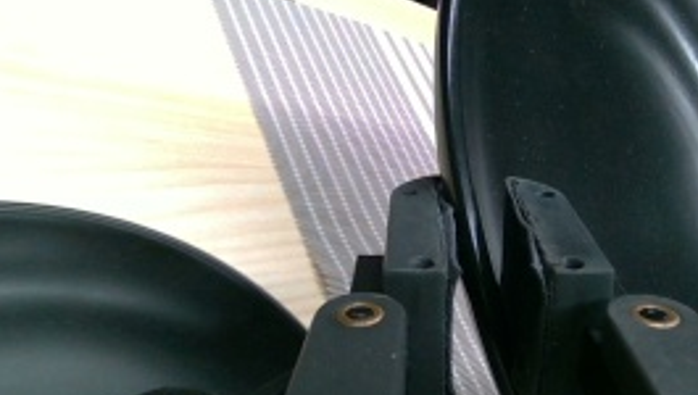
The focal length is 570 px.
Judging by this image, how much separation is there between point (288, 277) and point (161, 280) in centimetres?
8.1

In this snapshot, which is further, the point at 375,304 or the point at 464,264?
the point at 464,264

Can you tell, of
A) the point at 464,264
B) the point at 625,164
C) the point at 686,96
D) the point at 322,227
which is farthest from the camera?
the point at 322,227

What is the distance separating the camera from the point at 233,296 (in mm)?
210

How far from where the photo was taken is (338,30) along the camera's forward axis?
446 millimetres

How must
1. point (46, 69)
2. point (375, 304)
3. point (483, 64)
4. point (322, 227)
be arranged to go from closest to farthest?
point (375, 304) < point (483, 64) < point (46, 69) < point (322, 227)

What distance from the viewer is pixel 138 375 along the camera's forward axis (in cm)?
19.8

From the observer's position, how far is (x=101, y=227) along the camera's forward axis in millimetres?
195

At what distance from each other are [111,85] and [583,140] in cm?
21.7

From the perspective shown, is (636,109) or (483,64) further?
(636,109)

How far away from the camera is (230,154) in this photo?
0.995ft

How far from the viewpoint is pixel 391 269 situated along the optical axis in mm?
79

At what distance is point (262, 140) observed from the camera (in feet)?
1.057

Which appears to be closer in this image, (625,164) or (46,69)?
(625,164)

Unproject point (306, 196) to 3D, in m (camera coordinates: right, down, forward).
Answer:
(-0.022, -0.001, 0.318)

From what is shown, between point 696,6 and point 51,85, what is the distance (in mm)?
276

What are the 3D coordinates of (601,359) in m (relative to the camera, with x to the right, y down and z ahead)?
(0.032, 0.020, 0.068)

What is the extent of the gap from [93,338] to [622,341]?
176 millimetres

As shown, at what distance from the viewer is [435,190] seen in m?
0.103

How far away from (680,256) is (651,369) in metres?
0.163

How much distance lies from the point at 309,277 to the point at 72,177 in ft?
0.361

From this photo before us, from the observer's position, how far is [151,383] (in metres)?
0.199

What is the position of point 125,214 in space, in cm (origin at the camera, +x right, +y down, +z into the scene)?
(-9.1, 0.7, 24.9)
